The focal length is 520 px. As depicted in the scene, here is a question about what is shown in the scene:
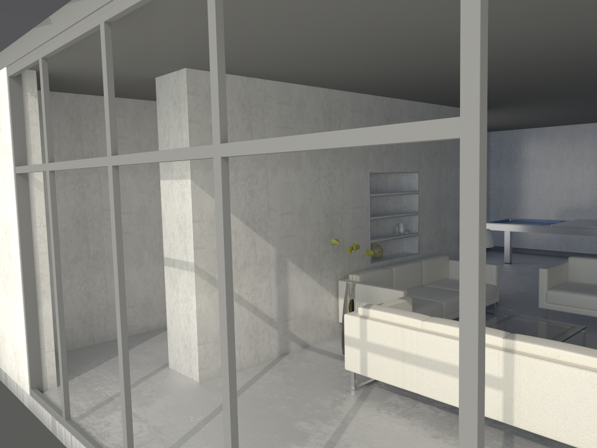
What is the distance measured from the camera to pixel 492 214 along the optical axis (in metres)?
10.9

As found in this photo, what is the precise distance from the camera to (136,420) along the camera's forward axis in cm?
355

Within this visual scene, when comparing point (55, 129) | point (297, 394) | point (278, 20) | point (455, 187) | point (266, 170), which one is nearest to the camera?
point (278, 20)

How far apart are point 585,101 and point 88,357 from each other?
6.37m

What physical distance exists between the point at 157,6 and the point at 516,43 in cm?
235

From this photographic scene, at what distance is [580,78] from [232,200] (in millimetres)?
3427

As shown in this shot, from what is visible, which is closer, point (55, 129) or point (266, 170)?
point (266, 170)

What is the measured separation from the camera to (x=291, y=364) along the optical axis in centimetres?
456

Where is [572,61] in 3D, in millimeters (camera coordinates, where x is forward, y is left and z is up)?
(4085, -2163, 1283)

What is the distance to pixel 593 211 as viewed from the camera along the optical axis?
947 cm

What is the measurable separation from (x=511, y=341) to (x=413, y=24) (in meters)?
1.94

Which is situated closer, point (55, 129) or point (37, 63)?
point (37, 63)

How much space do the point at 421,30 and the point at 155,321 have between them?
4.14 metres

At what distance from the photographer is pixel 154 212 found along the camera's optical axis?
564 cm

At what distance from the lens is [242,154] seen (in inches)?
71.9

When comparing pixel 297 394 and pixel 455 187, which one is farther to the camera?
pixel 455 187

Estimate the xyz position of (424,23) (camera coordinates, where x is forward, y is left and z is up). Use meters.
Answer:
(2.96, -0.72, 1.15)

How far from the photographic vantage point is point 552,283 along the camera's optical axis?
5690 mm

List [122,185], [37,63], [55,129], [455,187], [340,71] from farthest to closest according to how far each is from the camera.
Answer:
[455,187], [122,185], [55,129], [340,71], [37,63]

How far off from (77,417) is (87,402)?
0.24 m

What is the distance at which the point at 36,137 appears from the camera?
156 inches

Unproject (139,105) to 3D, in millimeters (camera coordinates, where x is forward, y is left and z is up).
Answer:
(5464, 1685, 1248)

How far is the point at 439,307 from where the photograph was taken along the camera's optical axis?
16.7 ft
